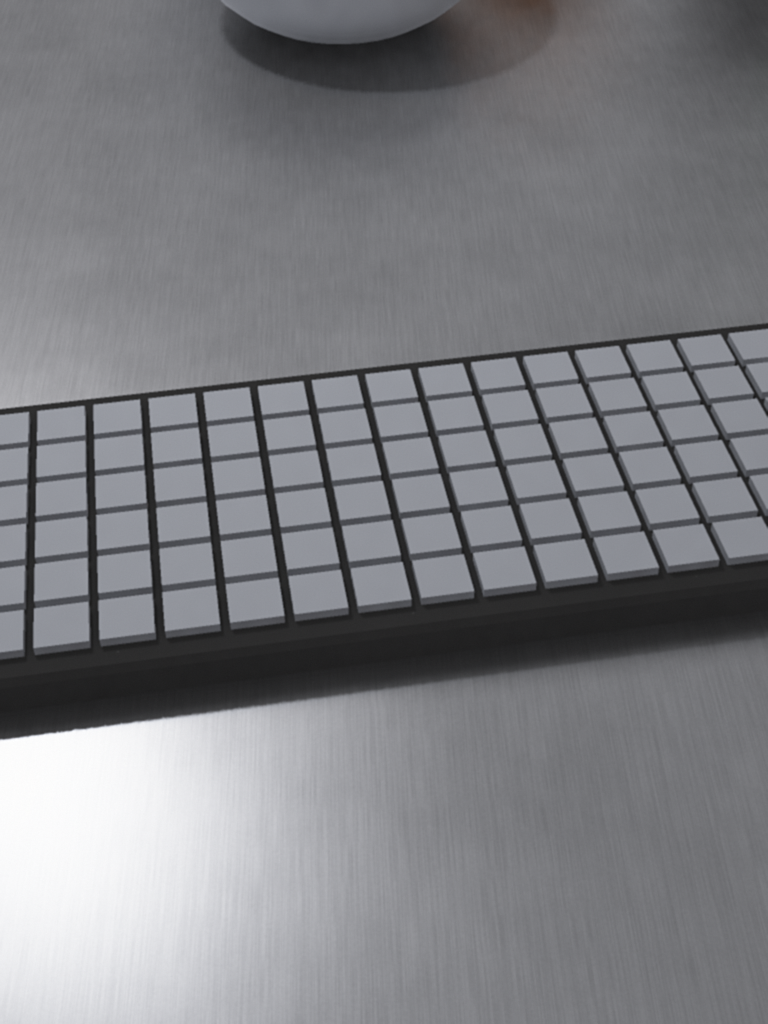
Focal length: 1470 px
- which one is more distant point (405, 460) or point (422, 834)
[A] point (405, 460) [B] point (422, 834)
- A
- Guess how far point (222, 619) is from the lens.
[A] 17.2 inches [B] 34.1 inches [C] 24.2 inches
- A
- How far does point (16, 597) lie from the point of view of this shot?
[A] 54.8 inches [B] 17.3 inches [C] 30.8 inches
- B
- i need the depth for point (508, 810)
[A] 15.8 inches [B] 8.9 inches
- A
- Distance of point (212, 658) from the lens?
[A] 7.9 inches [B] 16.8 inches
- B
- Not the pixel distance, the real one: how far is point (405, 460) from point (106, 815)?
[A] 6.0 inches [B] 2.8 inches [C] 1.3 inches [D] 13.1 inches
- A
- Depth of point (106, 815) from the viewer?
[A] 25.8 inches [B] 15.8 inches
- B
